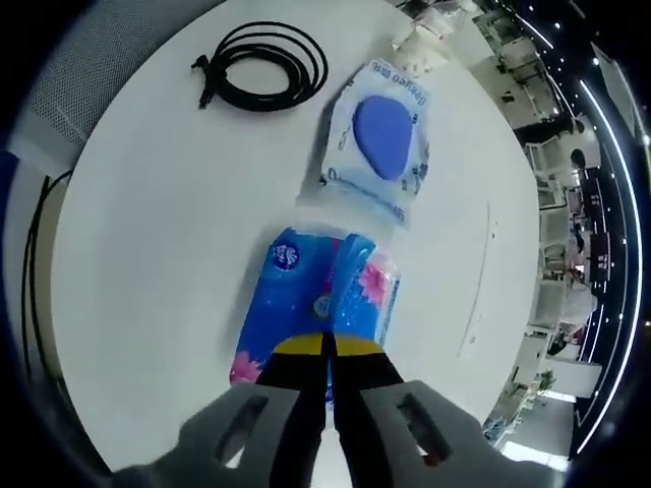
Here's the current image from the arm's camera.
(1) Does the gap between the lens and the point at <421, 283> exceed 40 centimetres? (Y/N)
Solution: N
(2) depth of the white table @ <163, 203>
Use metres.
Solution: Roughly 0.129 metres
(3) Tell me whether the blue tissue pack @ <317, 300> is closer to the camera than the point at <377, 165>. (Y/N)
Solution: Y
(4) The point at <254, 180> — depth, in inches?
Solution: Roughly 6.3 inches
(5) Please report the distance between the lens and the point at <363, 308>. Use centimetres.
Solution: Roughly 11.7 centimetres
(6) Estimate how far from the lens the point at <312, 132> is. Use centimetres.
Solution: Roughly 18.3 centimetres
